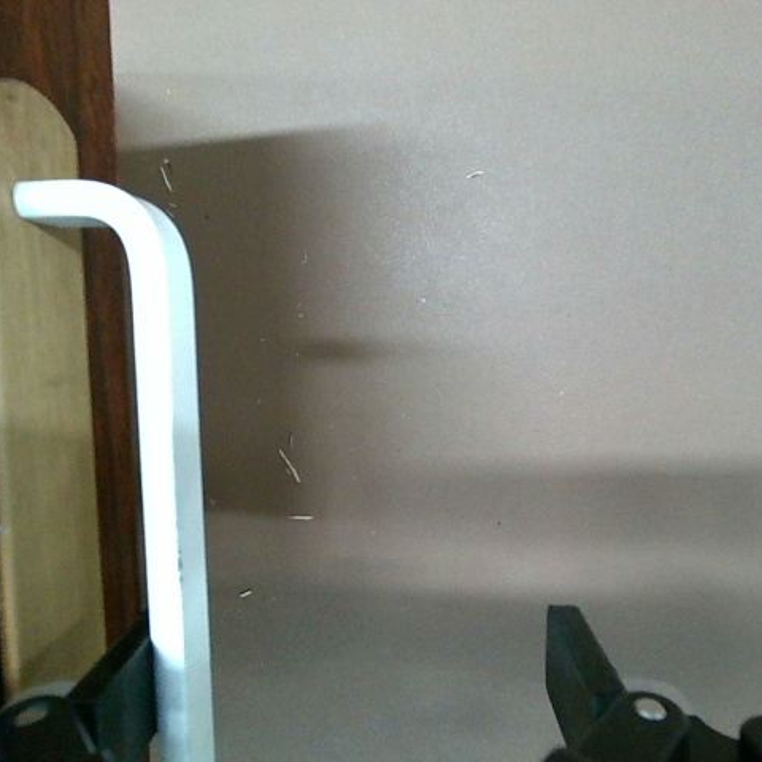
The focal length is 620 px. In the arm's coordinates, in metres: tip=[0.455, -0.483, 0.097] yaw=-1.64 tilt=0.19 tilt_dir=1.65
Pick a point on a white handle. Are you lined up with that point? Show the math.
White handle: at (53, 202)
Going straight down, the gripper lands at: (426, 502)
Error right in the picture: about -0.054 m
Error up in the picture: about 0.104 m
Picture right, in the arm's axes = (cos(yaw), sin(yaw)) = (cos(-1.64), sin(-1.64)) = (-0.069, -0.998)
Picture up, in the arm's axes = (-sin(yaw), cos(yaw)) = (0.998, -0.069)
Move = error right * picture right + error up * picture up = -0.054 * (-0.069, -0.998) + 0.104 * (0.998, -0.069) = (0.108, 0.047) m
Goal = tip + move = (0.455, -0.483) + (0.108, 0.047) = (0.563, -0.436) m
Length of the move = sqrt(0.108^2 + 0.047^2) = 0.118 m
Lined up (within 0.02 m)? 0.118 >= 0.02, so no
